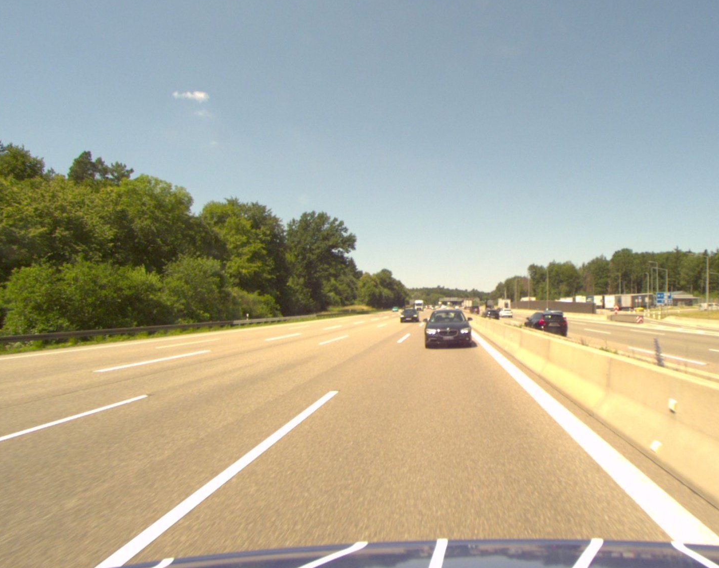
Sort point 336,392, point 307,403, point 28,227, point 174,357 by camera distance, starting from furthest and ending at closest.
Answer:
1. point 28,227
2. point 174,357
3. point 336,392
4. point 307,403

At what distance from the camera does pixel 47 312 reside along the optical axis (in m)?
33.1

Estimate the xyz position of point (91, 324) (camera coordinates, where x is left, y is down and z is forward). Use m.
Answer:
(17.89, 2.97, 35.64)

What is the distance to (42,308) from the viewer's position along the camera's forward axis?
32.9 meters

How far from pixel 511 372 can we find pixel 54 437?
8.41m

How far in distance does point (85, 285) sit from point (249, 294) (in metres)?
28.7

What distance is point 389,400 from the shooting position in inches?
321

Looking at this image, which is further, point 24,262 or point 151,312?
point 24,262

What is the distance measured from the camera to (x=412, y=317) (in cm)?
4539

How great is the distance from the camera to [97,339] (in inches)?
1166

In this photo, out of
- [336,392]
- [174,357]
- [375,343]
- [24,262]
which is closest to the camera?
[336,392]

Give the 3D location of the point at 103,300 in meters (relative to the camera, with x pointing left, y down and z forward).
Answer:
(18.04, 1.43, 37.73)

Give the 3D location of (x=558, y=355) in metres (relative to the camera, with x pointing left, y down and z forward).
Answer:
(-3.81, 1.35, 8.06)

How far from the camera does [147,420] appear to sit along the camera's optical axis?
793cm

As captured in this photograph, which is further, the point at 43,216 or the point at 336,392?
the point at 43,216

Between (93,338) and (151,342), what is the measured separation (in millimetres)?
3155

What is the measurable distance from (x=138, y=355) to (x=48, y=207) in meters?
31.3

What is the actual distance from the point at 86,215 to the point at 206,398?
4590cm

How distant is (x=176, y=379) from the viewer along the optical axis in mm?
12478

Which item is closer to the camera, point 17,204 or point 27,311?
point 27,311

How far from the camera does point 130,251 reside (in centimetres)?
5628

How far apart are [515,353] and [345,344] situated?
10.1 meters

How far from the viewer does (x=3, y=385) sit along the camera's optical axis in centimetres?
1311
